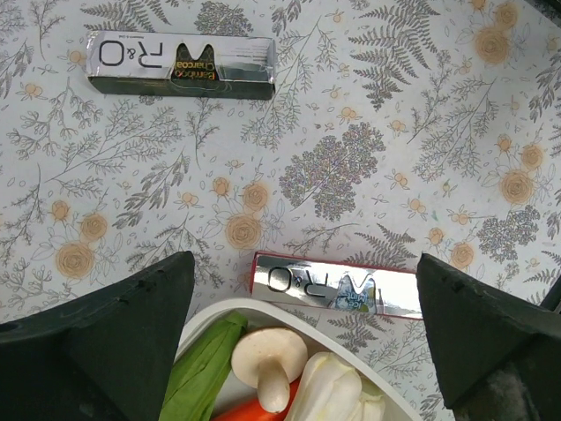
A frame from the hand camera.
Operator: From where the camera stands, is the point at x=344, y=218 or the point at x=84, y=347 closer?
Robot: The point at x=84, y=347.
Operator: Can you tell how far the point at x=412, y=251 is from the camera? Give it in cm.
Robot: 42.9 cm.
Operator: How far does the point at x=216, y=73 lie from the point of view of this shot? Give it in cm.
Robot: 38.8 cm.
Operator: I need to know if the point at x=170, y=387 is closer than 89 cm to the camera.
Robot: Yes.
